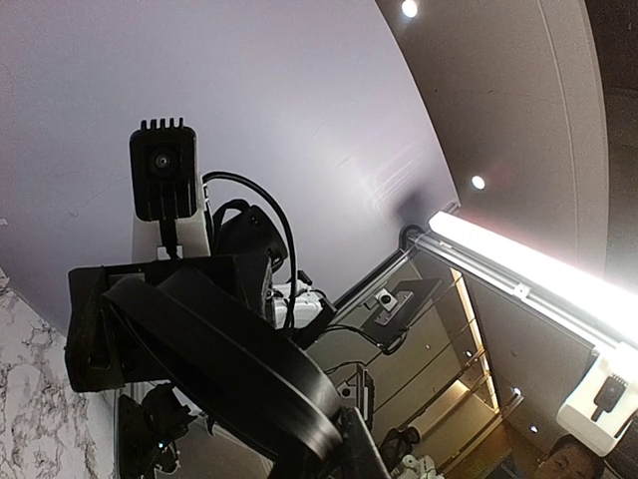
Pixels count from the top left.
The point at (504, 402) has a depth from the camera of 479 cm.
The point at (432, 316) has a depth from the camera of 374 cm.
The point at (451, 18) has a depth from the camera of 154 cm.
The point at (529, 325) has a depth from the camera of 304 cm.
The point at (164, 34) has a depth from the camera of 47 cm.
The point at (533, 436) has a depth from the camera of 424 cm.
